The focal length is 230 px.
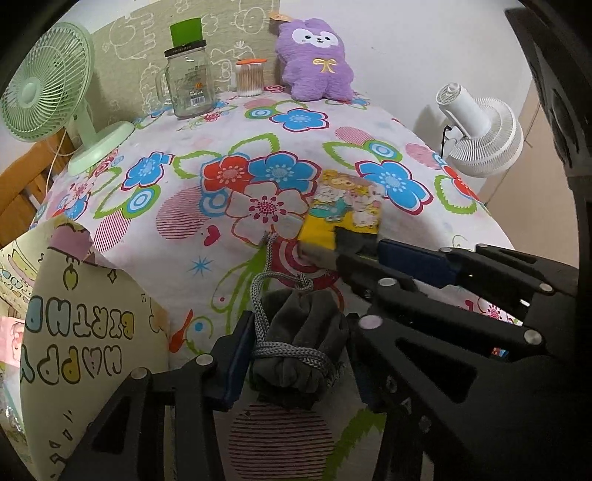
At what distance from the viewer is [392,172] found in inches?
8.49

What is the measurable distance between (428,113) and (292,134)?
602 millimetres

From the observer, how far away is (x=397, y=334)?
63 mm

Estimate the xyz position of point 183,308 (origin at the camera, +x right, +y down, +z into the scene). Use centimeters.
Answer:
(-7.5, 3.2, 13.3)

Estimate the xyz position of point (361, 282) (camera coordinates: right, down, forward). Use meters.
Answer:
(0.030, 0.011, 0.104)

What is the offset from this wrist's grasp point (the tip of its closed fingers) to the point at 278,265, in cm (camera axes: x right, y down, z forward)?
(-1.3, -3.0, 2.2)

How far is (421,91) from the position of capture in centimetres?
46.7

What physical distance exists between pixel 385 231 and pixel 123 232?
0.764ft

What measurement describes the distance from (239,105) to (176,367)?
394 millimetres

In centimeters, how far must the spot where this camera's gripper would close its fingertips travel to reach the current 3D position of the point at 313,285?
2.5

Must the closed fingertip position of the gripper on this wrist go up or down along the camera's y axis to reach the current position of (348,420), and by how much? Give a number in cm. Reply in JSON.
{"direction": "down", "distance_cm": 5.4}

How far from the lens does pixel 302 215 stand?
0.18 metres

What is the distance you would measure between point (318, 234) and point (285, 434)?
0.12 metres

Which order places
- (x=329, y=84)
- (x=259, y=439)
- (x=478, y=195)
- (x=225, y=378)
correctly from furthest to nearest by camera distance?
1. (x=478, y=195)
2. (x=329, y=84)
3. (x=259, y=439)
4. (x=225, y=378)

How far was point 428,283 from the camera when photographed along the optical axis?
111mm

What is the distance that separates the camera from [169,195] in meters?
0.19

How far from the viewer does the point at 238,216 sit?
17.6 cm

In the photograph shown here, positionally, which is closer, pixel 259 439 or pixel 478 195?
pixel 259 439

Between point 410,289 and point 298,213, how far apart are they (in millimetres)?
113

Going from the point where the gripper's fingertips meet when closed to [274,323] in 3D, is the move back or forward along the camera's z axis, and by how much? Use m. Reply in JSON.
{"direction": "back", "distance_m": 0.030}

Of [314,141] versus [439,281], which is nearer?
[439,281]

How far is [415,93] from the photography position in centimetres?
47.2

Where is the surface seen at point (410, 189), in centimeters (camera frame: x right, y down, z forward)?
(11.3, -6.9, 20.2)

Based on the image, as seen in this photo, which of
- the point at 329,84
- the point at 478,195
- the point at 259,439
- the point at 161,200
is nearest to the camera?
the point at 259,439

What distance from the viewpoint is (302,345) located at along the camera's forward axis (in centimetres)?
9.3

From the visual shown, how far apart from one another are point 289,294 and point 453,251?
0.305 feet

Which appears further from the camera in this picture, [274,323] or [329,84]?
[329,84]
